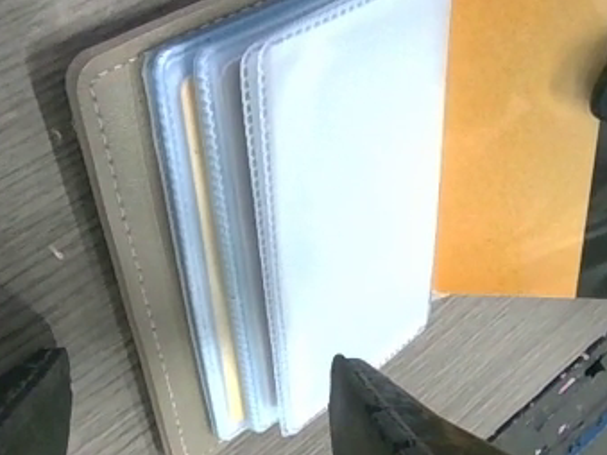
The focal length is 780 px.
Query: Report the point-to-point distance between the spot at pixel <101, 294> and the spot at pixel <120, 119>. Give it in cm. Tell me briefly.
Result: I get 3.6 cm.
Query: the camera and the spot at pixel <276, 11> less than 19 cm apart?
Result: yes
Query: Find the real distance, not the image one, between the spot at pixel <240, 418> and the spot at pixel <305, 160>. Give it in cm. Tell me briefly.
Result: I'd say 6.5 cm.
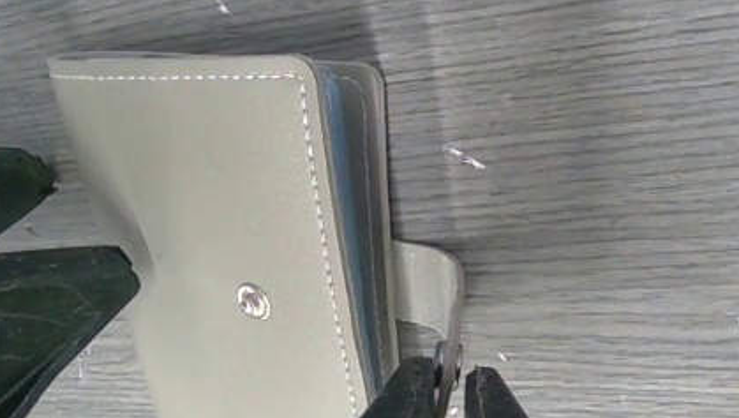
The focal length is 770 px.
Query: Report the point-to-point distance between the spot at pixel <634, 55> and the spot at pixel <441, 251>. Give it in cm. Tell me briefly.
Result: I get 6.2 cm.
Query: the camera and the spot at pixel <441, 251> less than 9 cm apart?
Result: no
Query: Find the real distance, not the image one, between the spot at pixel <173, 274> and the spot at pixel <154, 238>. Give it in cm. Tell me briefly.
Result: I'd say 0.9 cm.
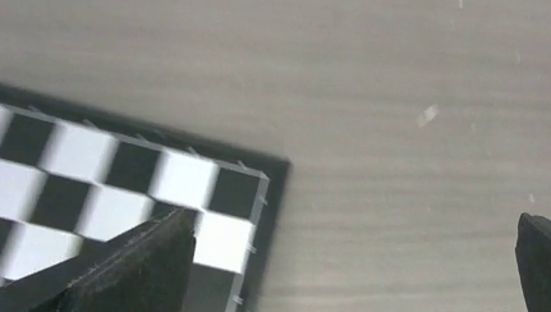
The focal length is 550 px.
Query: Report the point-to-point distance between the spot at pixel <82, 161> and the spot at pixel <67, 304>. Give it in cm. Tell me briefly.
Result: I get 31.9 cm.
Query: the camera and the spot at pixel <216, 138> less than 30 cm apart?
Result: no
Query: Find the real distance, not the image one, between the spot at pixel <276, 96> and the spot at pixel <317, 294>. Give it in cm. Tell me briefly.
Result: I'd say 15.8 cm.
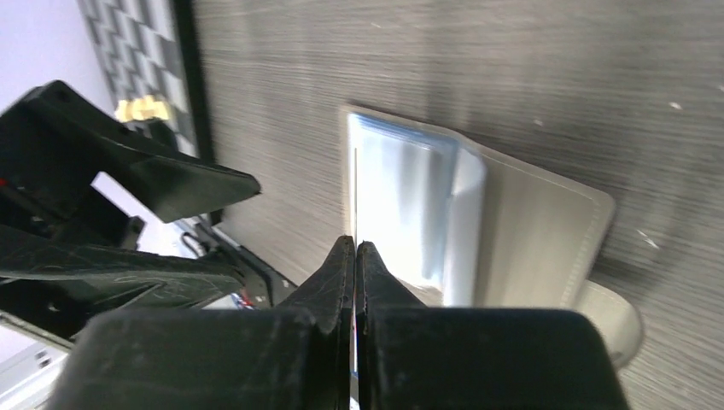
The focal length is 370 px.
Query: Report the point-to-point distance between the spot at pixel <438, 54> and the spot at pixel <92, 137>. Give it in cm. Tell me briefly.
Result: I get 18.9 cm.
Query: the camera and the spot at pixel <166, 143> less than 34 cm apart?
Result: no
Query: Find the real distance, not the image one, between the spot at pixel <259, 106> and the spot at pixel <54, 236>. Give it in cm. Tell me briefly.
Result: I'd say 17.4 cm.
